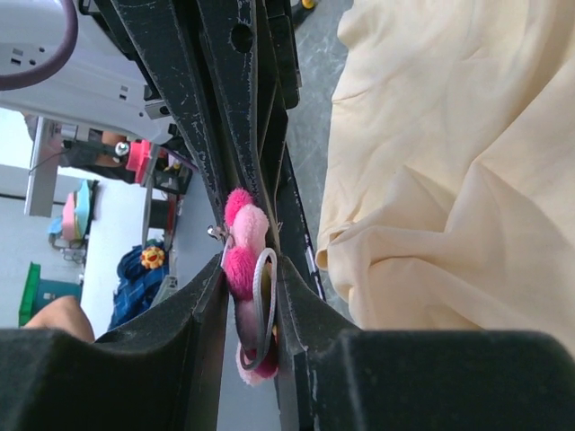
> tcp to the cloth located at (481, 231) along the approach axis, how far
5.5 centimetres.
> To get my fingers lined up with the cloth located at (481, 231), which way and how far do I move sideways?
Right by 12.8 centimetres.
